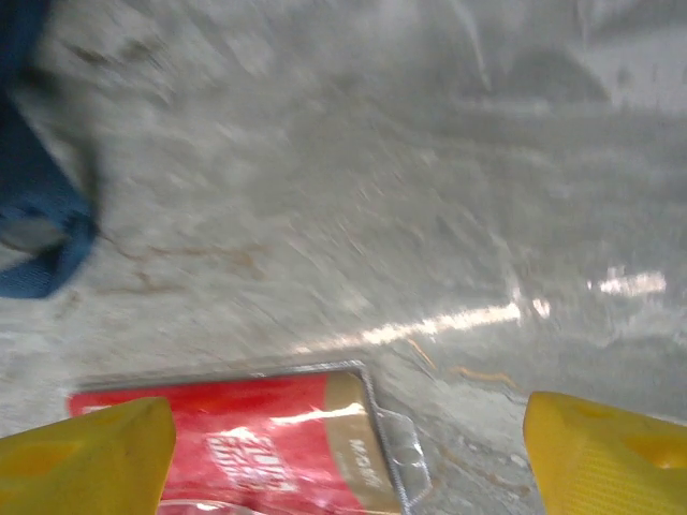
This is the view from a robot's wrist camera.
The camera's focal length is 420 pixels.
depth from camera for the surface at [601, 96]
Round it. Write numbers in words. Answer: Eleven centimetres
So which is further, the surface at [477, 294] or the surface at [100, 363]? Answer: The surface at [100, 363]
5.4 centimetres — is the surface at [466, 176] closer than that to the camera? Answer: No
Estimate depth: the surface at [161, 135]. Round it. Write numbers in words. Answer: Fifteen centimetres
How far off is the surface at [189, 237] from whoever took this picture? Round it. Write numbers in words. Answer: Sixteen centimetres
